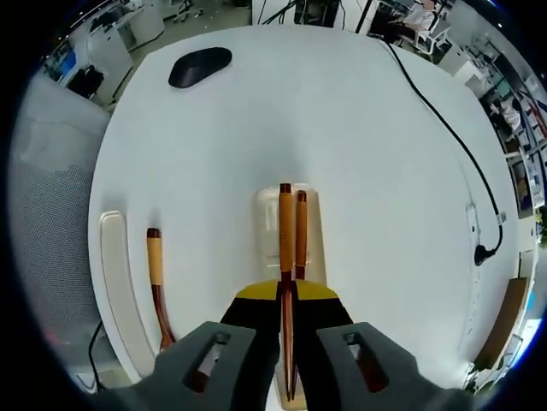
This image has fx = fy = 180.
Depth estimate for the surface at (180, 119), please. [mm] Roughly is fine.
183
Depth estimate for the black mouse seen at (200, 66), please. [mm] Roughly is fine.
180
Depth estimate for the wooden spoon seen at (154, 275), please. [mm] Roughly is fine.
135
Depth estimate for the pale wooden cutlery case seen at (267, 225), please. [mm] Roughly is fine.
156
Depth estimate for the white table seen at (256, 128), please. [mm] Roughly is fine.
183
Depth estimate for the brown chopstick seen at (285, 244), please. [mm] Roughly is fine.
117
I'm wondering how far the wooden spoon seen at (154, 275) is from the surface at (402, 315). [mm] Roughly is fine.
272
